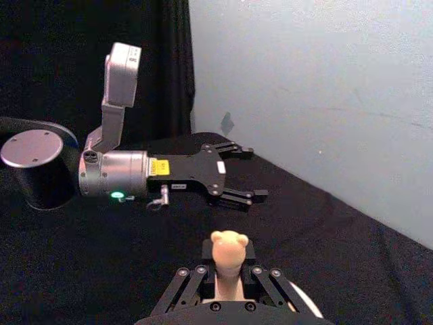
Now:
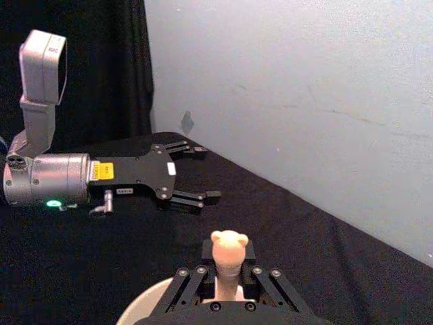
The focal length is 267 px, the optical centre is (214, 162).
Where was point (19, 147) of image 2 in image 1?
[94, 143]
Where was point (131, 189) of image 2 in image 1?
[184, 185]
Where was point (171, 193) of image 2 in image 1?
[221, 190]
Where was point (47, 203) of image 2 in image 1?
[112, 194]
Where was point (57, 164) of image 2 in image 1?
[122, 160]
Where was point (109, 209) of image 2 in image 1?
[166, 202]
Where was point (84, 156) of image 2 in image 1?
[144, 153]
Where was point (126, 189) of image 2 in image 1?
[180, 184]
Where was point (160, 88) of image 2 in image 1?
[201, 89]
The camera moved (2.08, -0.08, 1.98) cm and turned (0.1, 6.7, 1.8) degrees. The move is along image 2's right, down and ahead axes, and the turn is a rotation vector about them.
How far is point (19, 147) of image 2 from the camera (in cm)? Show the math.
Match in image 1: (94, 143)
Lens distortion: small
With the camera's turn undone = (94, 143) rotated by (-0.1, -6.7, -1.8) degrees = (54, 147)
Shift in x = 54 - 19 = 35 px
Pixels from centre = 54 - 214 = -160 px
Depth = (focal length · move right - pixels from centre · move ahead) / shift = (267 · 2.08 - (-160) · 1.98) / 35 = (555.36 - (-316.8)) / 35 = 872.16 / 35 = 24.9 cm
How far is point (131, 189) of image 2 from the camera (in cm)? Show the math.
Match in image 1: (184, 185)
Lens distortion: small
With the camera's turn undone = (184, 185) rotated by (-0.1, -6.7, -1.8) degrees = (153, 187)
Shift in x = 153 - 131 = 22 px
Pixels from centre = 153 - 214 = -61 px
Depth = (focal length · move right - pixels from centre · move ahead) / shift = (267 · 2.08 - (-61) · 1.98) / 22 = (555.36 - (-120.78)) / 22 = 676.14 / 22 = 30.7 cm
